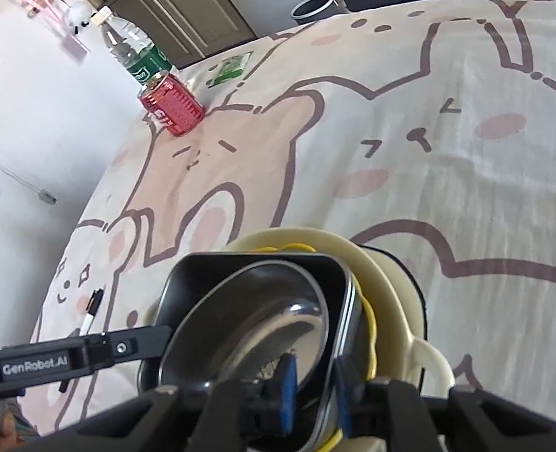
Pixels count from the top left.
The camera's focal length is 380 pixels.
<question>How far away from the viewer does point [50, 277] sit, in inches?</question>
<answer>37.9 inches</answer>
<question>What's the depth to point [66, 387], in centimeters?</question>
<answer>42.3 centimeters</answer>
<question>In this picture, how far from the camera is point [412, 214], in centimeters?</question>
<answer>29.7 centimeters</answer>
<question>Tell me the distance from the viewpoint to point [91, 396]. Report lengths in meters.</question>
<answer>0.390 meters</answer>
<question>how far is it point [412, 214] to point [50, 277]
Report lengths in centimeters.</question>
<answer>102.7 centimeters</answer>
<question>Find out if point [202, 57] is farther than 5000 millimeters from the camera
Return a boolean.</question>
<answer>false</answer>
